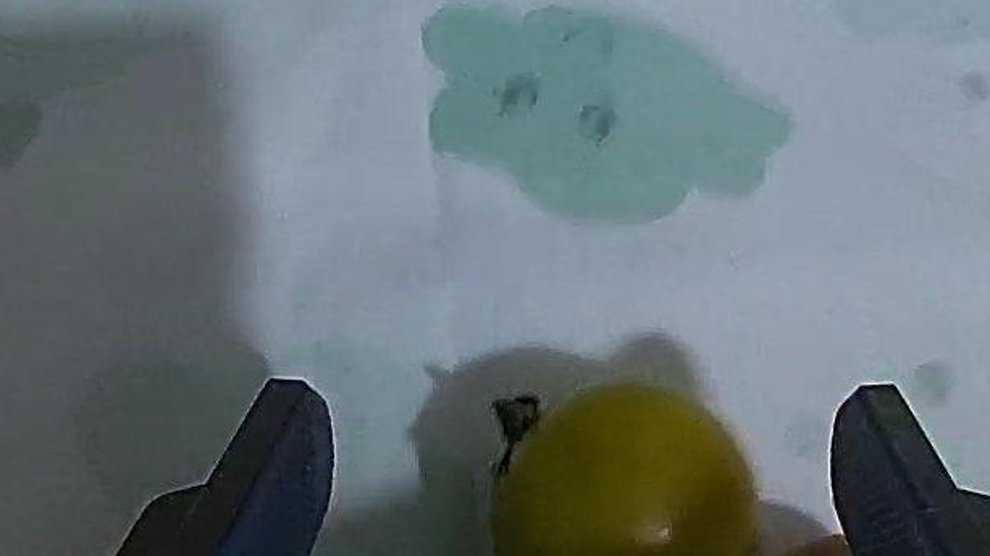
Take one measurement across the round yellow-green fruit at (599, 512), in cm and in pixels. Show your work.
Actual size ~ 3.3 cm
Opposite edges: (491, 512), (755, 512)
Apparent size = 755 - 491 = 264 px
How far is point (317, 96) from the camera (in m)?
0.171
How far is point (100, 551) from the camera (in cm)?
12.5
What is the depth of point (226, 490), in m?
0.090
